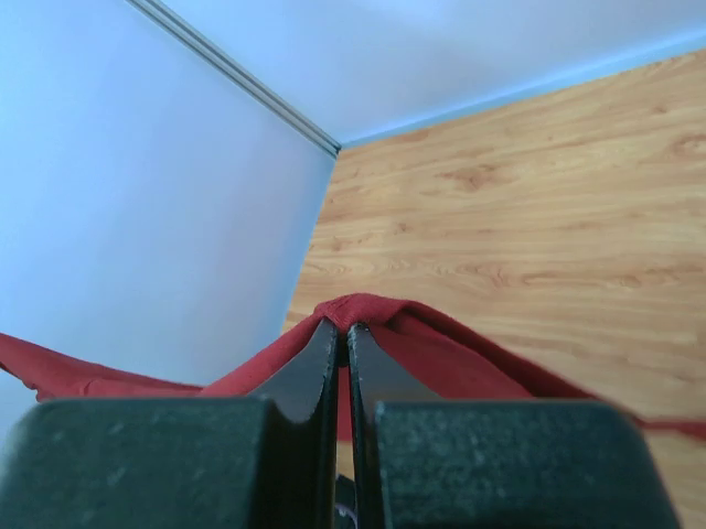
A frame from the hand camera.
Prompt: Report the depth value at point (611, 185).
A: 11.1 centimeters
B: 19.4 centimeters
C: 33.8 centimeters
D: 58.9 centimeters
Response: D

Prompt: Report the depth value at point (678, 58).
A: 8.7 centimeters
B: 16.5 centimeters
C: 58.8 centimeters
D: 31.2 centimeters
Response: C

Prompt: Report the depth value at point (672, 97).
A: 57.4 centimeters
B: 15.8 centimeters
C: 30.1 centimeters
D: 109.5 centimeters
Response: A

